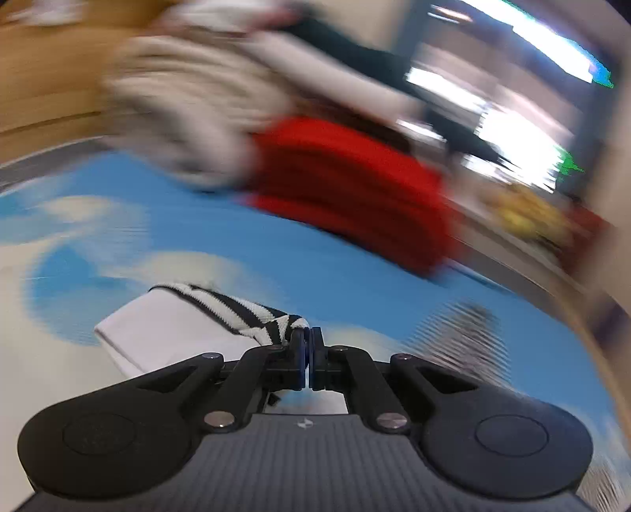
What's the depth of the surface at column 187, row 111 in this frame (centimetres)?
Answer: 62.0cm.
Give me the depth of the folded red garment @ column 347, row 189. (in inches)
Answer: 26.1in.
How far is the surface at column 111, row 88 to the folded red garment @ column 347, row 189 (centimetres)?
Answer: 79.5cm.
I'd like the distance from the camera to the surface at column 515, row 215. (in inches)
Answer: 41.0in.
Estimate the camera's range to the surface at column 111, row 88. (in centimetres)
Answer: 61.5cm.
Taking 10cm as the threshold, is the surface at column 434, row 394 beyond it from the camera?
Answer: Nope.
